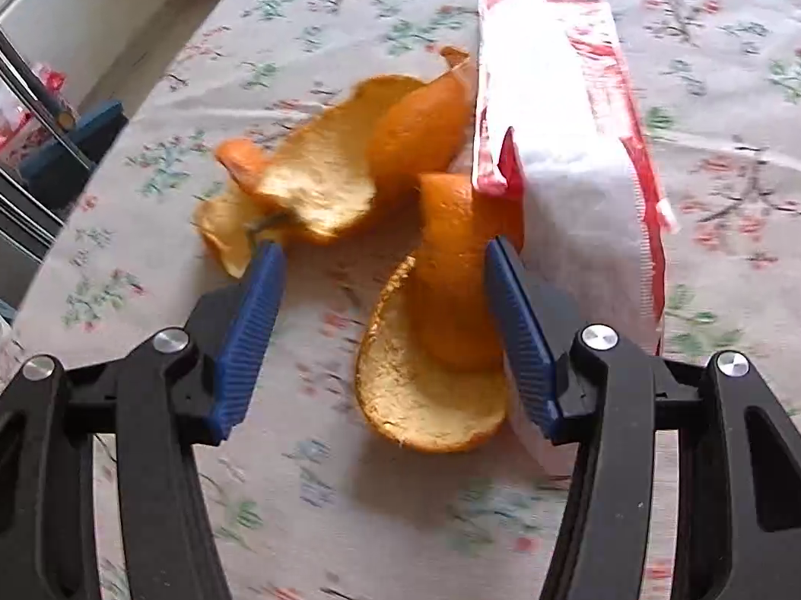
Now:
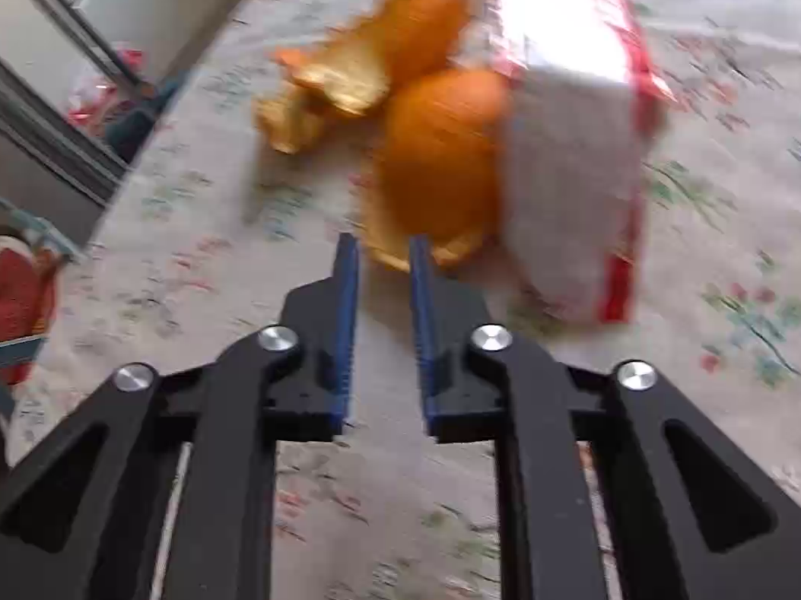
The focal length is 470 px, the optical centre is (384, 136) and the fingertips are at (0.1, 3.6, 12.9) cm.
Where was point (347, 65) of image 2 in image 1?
[315, 168]
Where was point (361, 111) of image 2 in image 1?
[337, 232]
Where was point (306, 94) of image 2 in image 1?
[266, 209]
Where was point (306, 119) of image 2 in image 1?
[264, 236]
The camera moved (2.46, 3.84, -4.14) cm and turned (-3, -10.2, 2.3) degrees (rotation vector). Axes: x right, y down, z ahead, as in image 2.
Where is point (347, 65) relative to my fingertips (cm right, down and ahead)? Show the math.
Match in image 1: (315, 168)
Lens distortion: small
Corrected for the turn = (315, 168) rotated by (3, 10.2, -2.3) degrees = (400, 144)
Disparity in y = 144 − 65 = 79 px
Pixels from centre = 144 − 136 = 8 px
Depth = (focal length × move down − pixels from centre × move ahead) ÷ disparity = (470 × 3.84 − 8 × (-4.14)) ÷ 79 = (1804.8 − (-33.12)) ÷ 79 = 1837.92 ÷ 79 = 23.3 cm
Right of the camera = (x − centre x) × depth ÷ focal length = (347 − 384) × 23.3 ÷ 470 = -1.8 cm
Down from the camera = (y − centre y) × depth ÷ focal length = (65 − 136) × 23.3 ÷ 470 = -3.5 cm
From the fingertips = (right, down, depth) − fingertips = (-1.8, -3.5, 23.3) − (0.1, 3.6, 12.9) = (-1.9, -7.1, 10.4) cm
Is that point where the fingertips would close? no
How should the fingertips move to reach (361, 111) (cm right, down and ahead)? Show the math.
Match in image 1: (337, 232)
Lens distortion: small
Corrected for the turn = (337, 232) rotated by (3, 10.2, -2.3) degrees = (424, 207)
Disparity in y = 207 − 111 = 96 px
Pixels from centre = 207 − 136 = 71 px
Depth = (focal length × move down − pixels from centre × move ahead) ÷ disparity = (470 × 3.84 − 71 × (-4.14)) ÷ 96 = (1804.8 − (-293.94)) ÷ 96 = 2098.74 ÷ 96 = 21.9 cm
Right of the camera = (x − centre x) × depth ÷ focal length = (361 − 384) × 21.9 ÷ 470 = -1.1 cm
Down from the camera = (y − centre y) × depth ÷ focal length = (111 − 136) × 21.9 ÷ 470 = -1.2 cm
From the fingertips = (right, down, depth) − fingertips = (-1.1, -1.2, 21.9) − (0.1, 3.6, 12.9) = (-1.2, -4.8, 9.0) cm
Is that point where the fingertips would close? no
